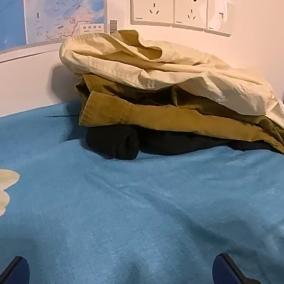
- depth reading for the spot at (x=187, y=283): 15 centimetres
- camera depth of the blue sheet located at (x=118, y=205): 23 centimetres
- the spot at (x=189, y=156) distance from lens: 32 centimetres
